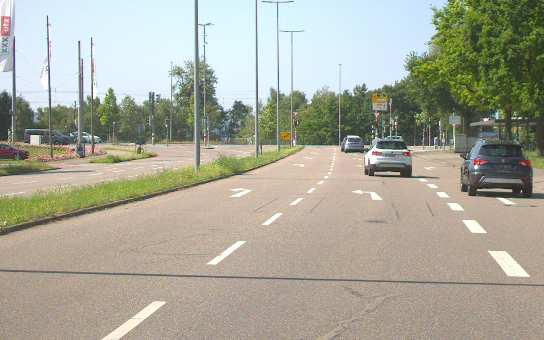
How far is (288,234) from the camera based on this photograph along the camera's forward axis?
59.7 ft

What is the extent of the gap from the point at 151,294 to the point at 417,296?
2.57 metres

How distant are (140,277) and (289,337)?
12.2 feet

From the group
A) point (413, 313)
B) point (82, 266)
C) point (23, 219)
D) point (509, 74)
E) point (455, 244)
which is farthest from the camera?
point (509, 74)

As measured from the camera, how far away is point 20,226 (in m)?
18.0

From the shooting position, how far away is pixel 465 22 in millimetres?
73662

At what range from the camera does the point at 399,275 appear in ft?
44.3

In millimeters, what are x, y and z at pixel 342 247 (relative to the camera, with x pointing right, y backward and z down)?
(950, -16264, 1048)

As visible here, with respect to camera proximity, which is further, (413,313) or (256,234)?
(256,234)

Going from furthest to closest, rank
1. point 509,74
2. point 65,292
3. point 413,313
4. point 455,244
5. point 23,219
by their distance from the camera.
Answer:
point 509,74, point 23,219, point 455,244, point 65,292, point 413,313

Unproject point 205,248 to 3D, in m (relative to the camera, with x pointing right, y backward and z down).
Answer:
(-0.88, -15.82, 1.03)

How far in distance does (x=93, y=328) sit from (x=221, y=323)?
1051 millimetres

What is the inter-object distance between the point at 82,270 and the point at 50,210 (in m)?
7.30

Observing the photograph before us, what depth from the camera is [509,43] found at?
5984 centimetres

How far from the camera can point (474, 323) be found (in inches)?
396

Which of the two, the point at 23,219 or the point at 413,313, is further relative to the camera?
the point at 23,219

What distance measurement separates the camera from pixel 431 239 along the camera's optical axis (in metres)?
18.3

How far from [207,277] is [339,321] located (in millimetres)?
3071

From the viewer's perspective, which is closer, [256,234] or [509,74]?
[256,234]

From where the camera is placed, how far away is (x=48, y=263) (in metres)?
13.8

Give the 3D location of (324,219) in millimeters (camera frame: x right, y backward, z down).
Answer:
(942, -21379, 883)

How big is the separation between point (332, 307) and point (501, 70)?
5236 cm

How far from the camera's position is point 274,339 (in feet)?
29.9
